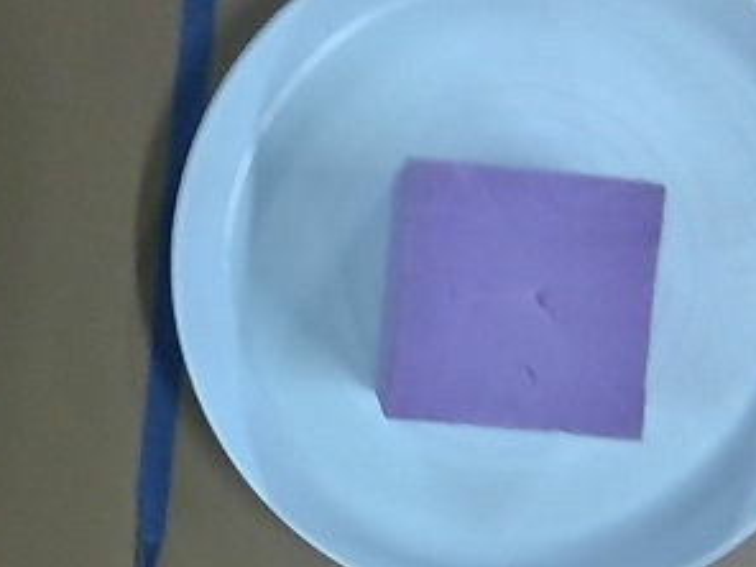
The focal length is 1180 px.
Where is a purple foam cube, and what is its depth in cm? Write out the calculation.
Pixel: (522, 297)
Edges: (387, 286), (651, 311)
Size in the image = sqrt((651 - 387)**2 + (311 - 286)**2) = 265 px
Real size ~ 6.1 cm
Distance = focal length * real size / size in the image = 1180 * 6.1 / 265 = 27.2 cm
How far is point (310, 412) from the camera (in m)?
0.34
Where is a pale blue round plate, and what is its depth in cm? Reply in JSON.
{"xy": [747, 443], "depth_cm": 33.1}
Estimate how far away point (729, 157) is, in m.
0.33
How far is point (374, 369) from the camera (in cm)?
33.9
